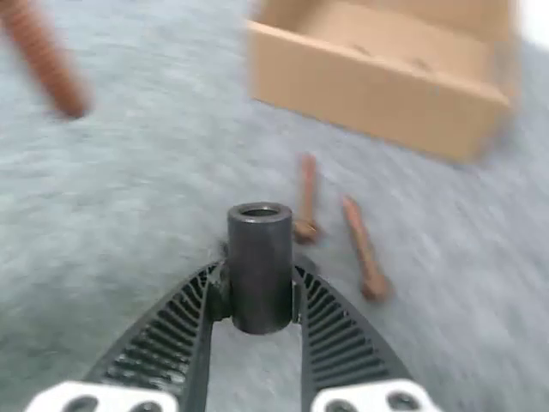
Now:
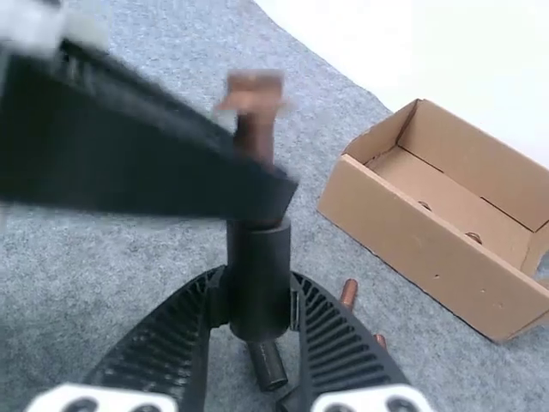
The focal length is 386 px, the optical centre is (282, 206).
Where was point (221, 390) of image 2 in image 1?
hidden
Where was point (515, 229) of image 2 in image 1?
[468, 43]
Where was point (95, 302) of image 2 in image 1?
[62, 264]
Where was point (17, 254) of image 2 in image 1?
out of view
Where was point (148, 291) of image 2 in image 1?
[110, 236]
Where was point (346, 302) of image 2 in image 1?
[306, 178]
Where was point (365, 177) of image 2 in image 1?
[285, 42]
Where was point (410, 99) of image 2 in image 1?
out of view
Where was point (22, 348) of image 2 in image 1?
[9, 327]
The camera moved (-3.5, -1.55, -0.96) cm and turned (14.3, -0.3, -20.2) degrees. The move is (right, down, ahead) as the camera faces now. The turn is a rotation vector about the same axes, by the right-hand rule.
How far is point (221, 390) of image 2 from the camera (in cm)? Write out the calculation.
Same point in image 1: hidden, so can't triangulate
Depth ≈ 23.5 cm
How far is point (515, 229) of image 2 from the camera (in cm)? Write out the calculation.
Same point in image 1: (468, 43)
Lens distortion: small
Corrected for the turn = (468, 43) rotated by (-14.3, 0.3, 20.2) degrees = (488, 215)
Disparity in x = 488 - 515 = -27 px
Pixels from centre = 488 - 282 = 206 px
Depth = (focal length · move right - pixels from centre · move ahead) / disparity = (386 · (-3.5) - 206 · (-0.96)) / (-27) = (-1351 - (-197.76)) / (-27) = -1153.24 / (-27) = 42.7 cm
